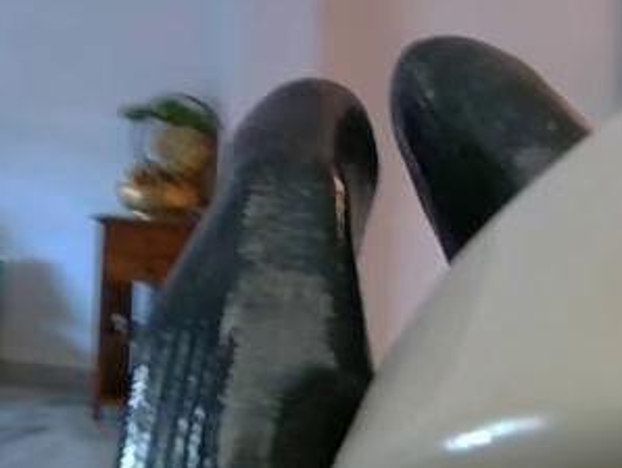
The estimated depth of the point at [370, 456] from the camera is 7.4 cm.
The z-distance from the camera to the point at [378, 389] is 8.2 cm.
Relative to the camera, the point at [393, 368] sits at a depth of 8.2 cm.
Relative to the camera, the point at [597, 201] sits at a depth of 7.4 cm.
The distance from the camera to the point at [280, 391] is 9.4 cm.
